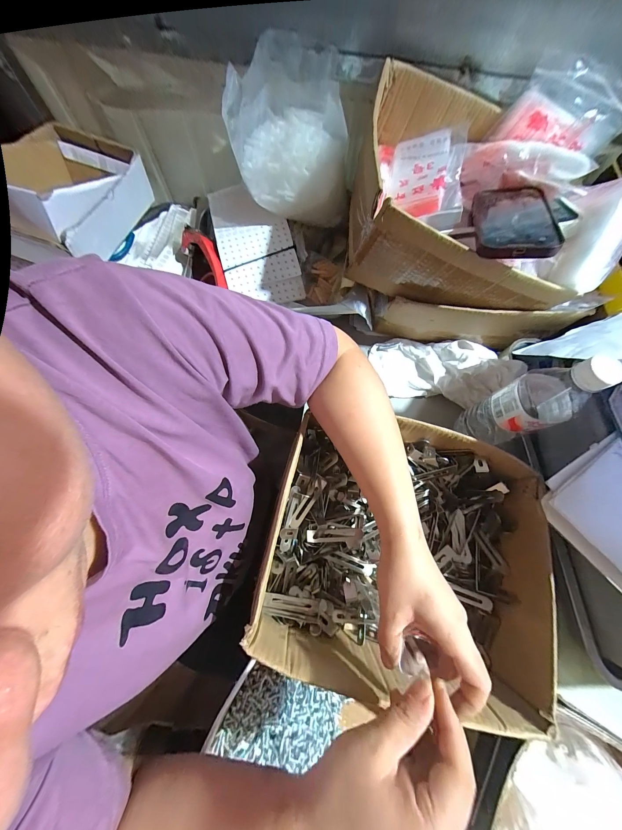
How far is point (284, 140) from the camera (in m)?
0.336
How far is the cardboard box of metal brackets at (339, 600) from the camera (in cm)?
34.0
